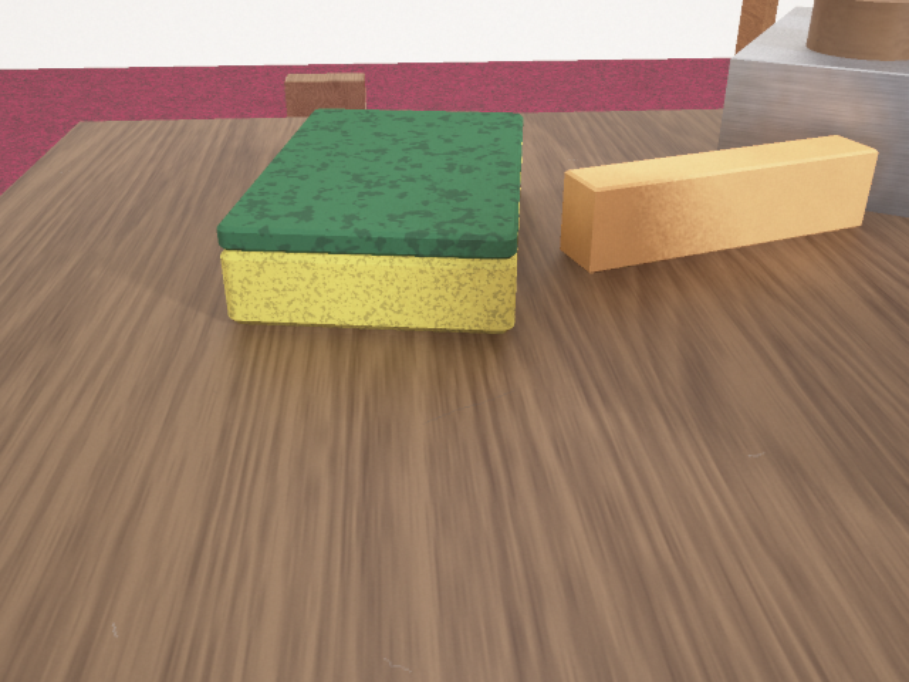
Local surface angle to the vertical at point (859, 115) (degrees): 0
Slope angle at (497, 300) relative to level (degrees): 90
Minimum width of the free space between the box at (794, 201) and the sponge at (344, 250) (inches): 0.5
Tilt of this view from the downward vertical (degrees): 61
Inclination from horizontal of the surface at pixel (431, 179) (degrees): 0
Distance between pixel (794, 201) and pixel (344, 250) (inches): 5.4
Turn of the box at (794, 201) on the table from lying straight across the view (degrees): 22
